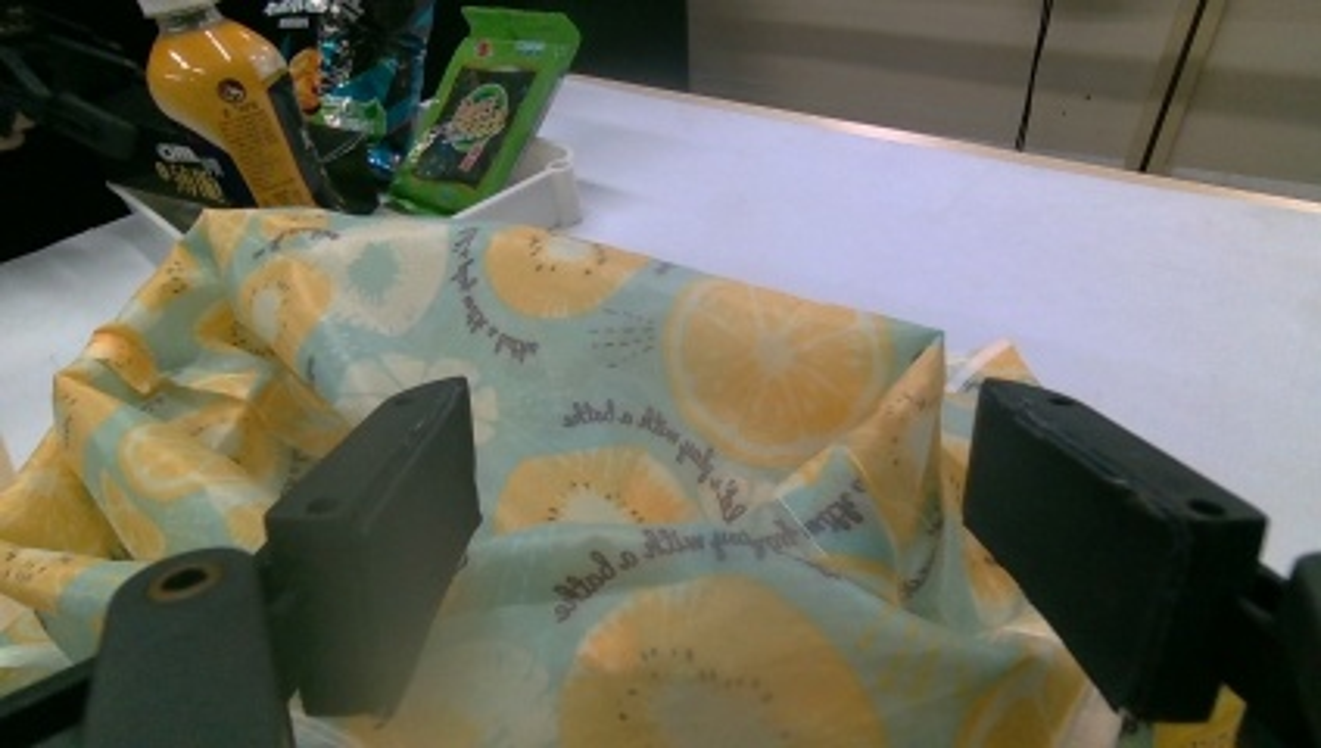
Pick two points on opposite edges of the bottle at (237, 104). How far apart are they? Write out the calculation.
True span ≈ 5.0 cm
Edge pixels: (206, 136), (281, 61)
Span in pixels = sqrt((281 - 206)^2 + (136 - 61)^2) = 106 px
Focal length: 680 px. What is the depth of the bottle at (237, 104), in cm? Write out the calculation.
Depth = focal length * true span / span in pixels = 680 * 5.0 / 106 = 32.1 cm
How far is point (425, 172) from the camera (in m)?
0.454
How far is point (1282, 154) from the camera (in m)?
1.175
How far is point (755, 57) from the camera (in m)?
1.627
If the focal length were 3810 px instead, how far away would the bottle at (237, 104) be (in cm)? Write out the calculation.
Depth = focal length * true span / span in pixels = 3810 * 5.0 / 106 = 179.7 cm
